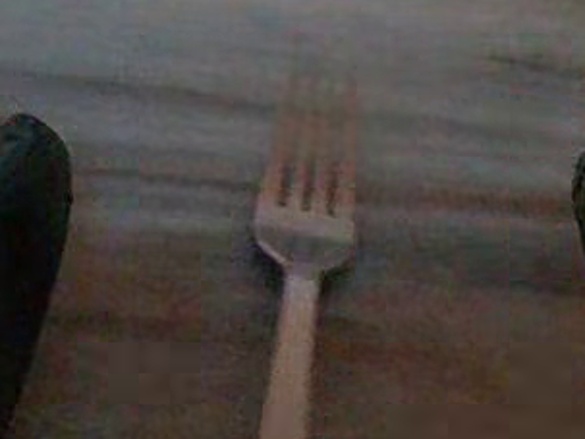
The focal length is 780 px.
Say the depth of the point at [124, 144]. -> approx. 0.194 m
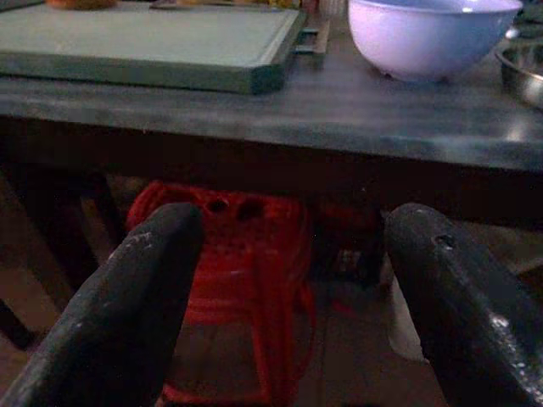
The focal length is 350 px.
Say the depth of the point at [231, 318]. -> approx. 0.507 m
